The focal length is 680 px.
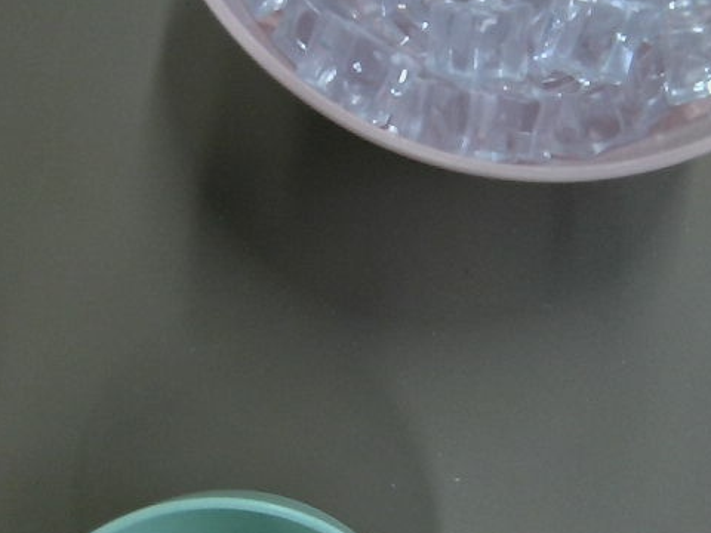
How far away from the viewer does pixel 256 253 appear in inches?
10.11

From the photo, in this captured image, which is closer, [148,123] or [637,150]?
[637,150]

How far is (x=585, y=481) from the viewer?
25.6cm

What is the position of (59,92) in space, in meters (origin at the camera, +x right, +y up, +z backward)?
(-0.110, 0.065, -0.257)

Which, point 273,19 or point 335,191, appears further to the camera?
point 335,191

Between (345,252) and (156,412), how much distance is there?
0.091 metres

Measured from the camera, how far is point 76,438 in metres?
0.255

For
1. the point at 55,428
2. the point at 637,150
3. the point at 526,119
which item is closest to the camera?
the point at 637,150

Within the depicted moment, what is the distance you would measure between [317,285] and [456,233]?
0.184 feet

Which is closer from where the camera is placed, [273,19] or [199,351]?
[273,19]

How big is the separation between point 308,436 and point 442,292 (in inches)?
2.86

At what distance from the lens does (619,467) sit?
0.841 ft

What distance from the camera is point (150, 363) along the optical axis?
256mm

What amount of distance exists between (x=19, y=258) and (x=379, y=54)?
0.158 meters

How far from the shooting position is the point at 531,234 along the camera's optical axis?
25.8 centimetres

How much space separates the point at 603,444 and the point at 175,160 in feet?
0.632

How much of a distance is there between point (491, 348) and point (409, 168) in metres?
0.075

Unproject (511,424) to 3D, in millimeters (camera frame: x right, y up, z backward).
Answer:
(58, -59, -256)

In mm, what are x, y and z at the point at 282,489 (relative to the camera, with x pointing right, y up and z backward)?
(-27, -82, -255)

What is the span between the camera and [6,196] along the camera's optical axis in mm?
256

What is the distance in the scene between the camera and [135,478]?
25.5cm

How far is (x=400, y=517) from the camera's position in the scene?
10.06 inches

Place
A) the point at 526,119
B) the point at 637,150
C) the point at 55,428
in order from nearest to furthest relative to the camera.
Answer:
1. the point at 637,150
2. the point at 526,119
3. the point at 55,428
